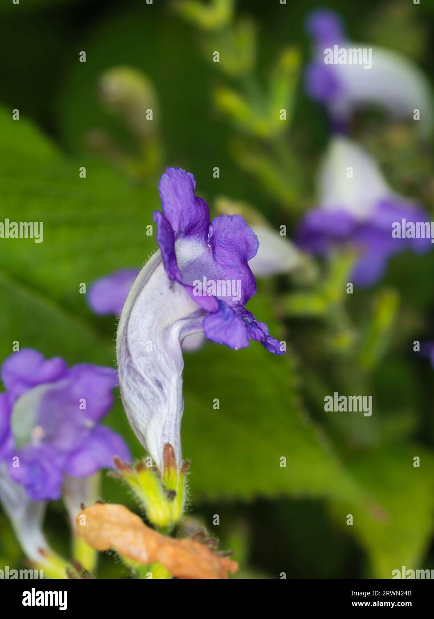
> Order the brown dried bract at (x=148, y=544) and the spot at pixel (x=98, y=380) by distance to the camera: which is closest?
brown dried bract at (x=148, y=544)
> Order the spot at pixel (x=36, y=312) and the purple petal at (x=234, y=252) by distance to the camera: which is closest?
purple petal at (x=234, y=252)
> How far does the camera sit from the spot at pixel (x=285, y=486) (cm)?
18.2
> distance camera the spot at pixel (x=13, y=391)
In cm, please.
15.2
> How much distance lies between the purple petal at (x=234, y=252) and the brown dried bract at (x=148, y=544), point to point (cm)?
3.6
